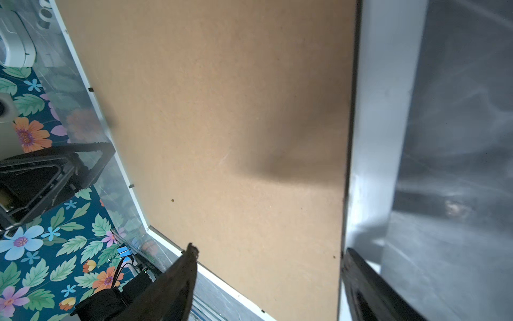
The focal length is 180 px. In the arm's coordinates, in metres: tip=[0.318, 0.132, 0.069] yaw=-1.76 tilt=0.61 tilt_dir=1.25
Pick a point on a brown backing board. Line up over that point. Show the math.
Brown backing board: at (221, 81)
Where the gripper would land: (306, 202)
Error right in the image ≈ -0.054 m
Error up in the image ≈ 0.079 m
Image right, in the arm's axes = (cos(yaw), sin(yaw)) = (cos(-1.76), sin(-1.76)) = (-0.188, -0.982)
Image up, in the arm's axes = (-sin(yaw), cos(yaw)) = (0.982, -0.188)
Move = error right × image right + error up × image up = -0.054 × (-0.188, -0.982) + 0.079 × (0.982, -0.188) = (0.088, 0.038) m
Goal = tip + move = (0.318, 0.132) + (0.088, 0.038) = (0.406, 0.170) m
Length of the move = √(0.088² + 0.038²) = 0.096 m
Lined up to begin with (within 0.02 m)? 0.096 ≥ 0.02, so no
